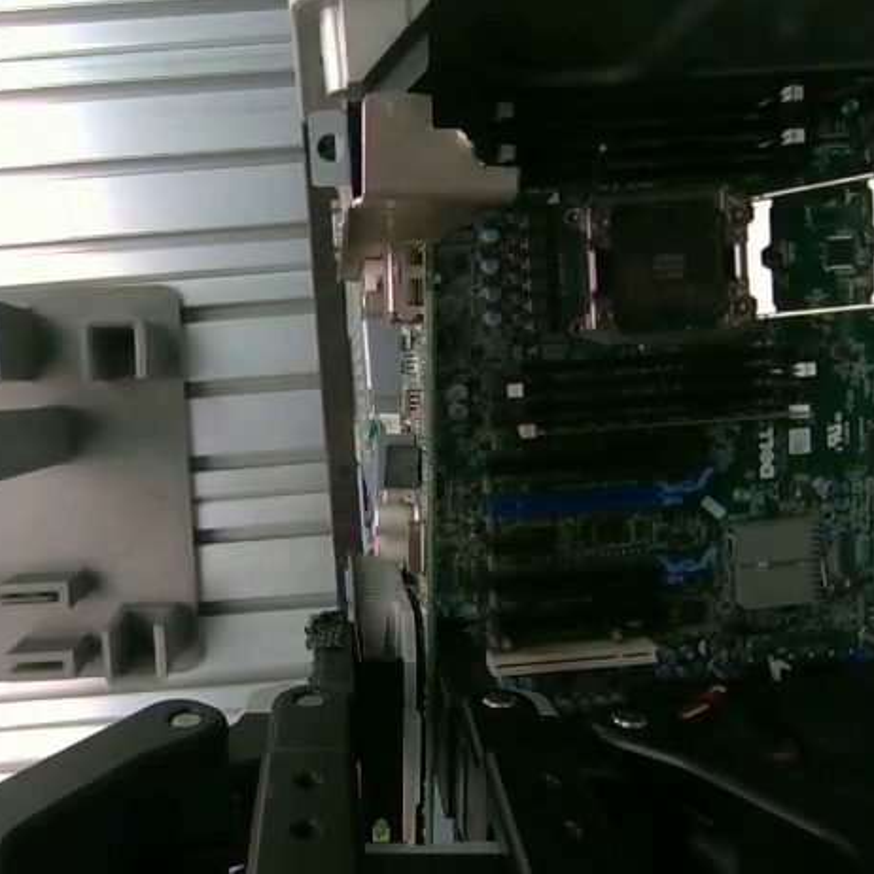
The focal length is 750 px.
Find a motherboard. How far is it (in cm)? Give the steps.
Location: (672, 364)
Endpoints: (675, 120), (686, 678)
Apparent span = √((686 − 675)² + (678 − 120)²) = 558 px
Real span ≈ 28.8 cm
Distance from the camera = focal length × real span / apparent span = 750 × 28.8 / 558 = 38.7 cm
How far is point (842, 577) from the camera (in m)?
0.393
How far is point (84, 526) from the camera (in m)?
0.395
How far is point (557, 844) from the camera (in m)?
0.072
